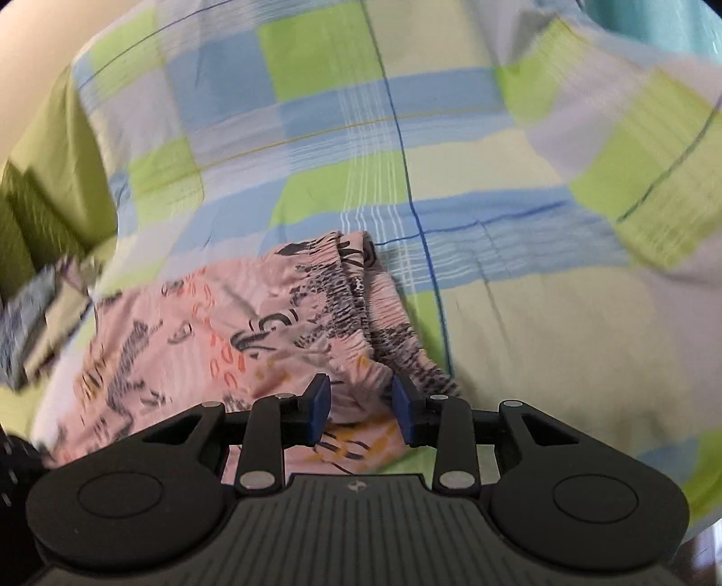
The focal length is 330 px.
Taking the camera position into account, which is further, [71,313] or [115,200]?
[115,200]

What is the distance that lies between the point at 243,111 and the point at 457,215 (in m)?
0.401

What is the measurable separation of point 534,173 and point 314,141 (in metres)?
0.337

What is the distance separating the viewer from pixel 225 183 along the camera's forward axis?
0.526m

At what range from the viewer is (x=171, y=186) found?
538mm

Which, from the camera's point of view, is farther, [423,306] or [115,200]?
[115,200]

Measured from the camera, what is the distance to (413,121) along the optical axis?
45.6 cm

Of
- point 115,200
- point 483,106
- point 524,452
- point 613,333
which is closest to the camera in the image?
point 524,452

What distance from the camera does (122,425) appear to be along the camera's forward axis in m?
0.243

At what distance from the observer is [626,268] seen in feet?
0.661

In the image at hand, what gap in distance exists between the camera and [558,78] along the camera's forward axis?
29.9 cm

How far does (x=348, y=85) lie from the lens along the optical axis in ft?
1.458

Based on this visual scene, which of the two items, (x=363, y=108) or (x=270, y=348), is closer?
(x=270, y=348)

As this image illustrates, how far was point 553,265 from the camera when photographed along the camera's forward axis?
226mm

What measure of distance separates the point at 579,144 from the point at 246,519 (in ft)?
1.373

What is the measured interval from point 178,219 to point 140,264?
0.359 feet

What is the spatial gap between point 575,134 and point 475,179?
141mm

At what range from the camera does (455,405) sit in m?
0.092

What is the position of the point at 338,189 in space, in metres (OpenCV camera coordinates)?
(-0.019, -0.144, 0.393)

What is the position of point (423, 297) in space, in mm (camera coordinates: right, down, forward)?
(50, -8, 243)

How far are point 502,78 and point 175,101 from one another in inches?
21.08

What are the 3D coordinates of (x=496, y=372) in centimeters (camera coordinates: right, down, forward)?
(8.5, 3.9, 18.9)

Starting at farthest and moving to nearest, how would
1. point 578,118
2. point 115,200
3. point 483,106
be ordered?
point 115,200 > point 483,106 > point 578,118
